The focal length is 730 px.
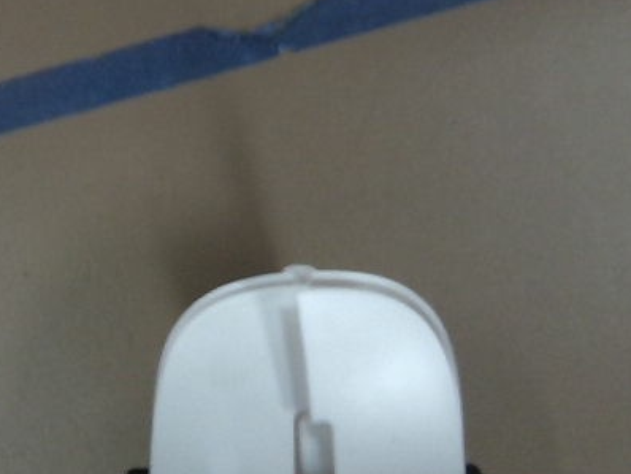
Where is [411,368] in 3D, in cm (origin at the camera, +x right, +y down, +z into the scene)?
(1.8, 2.5, 13.9)

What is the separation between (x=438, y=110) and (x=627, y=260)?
60 mm

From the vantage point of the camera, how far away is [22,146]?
0.492 feet

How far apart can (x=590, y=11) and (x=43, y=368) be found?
5.69 inches

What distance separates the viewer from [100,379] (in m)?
0.17

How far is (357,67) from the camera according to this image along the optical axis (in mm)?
158

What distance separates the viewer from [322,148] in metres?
0.16

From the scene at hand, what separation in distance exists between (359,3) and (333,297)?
63 millimetres

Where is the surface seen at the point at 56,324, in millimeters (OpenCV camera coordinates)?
(-58, 20, 160)

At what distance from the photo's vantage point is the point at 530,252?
0.575 ft

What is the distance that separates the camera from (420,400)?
0.457 ft

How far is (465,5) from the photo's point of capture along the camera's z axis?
0.522 feet

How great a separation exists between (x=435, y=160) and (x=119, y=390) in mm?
89

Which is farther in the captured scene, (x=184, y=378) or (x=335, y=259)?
(x=335, y=259)

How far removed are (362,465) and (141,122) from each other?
3.23 inches

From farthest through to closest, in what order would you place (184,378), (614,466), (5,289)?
(614,466)
(5,289)
(184,378)

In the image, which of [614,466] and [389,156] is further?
[614,466]

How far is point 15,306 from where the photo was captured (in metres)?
0.16

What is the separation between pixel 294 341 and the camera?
0.444 feet

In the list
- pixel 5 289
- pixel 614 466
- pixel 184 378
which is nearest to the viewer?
pixel 184 378

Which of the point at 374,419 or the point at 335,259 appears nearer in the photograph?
the point at 374,419

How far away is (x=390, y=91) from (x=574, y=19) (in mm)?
43

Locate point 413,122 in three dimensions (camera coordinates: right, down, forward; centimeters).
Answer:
(2.1, -2.5, 16.3)
